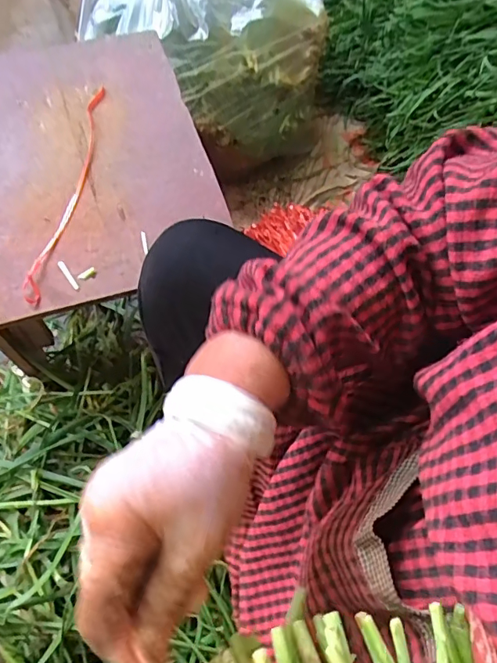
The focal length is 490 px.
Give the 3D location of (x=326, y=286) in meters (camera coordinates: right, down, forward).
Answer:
(0.044, -0.025, 0.278)

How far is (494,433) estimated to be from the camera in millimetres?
210

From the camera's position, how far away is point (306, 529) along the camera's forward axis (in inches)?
15.55

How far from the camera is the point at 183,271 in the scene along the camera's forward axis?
439mm

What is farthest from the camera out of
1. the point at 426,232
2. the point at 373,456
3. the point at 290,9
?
the point at 290,9

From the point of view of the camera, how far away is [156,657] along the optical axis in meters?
0.227

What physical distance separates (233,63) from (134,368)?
1.882 ft

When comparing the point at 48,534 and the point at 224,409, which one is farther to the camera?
the point at 48,534

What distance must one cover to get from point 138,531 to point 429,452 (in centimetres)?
15.9

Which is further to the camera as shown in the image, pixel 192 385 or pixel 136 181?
pixel 136 181

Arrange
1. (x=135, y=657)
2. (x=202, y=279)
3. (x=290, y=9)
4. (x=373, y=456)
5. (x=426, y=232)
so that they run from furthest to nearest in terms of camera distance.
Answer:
(x=290, y=9), (x=202, y=279), (x=373, y=456), (x=426, y=232), (x=135, y=657)

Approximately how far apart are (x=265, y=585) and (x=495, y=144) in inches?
16.42

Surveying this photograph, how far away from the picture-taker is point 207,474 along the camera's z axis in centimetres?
23.6

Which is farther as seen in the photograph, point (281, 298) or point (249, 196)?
point (249, 196)

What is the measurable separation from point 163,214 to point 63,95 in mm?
252

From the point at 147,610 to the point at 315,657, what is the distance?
95mm

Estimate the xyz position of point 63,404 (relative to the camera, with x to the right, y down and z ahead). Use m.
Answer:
(-0.247, 0.097, 0.654)

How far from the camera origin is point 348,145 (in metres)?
1.092

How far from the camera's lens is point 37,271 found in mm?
556

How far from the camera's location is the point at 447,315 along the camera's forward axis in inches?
12.05

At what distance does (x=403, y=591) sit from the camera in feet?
0.949

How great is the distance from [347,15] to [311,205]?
480mm

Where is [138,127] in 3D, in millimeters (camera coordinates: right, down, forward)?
(-148, -272, 659)
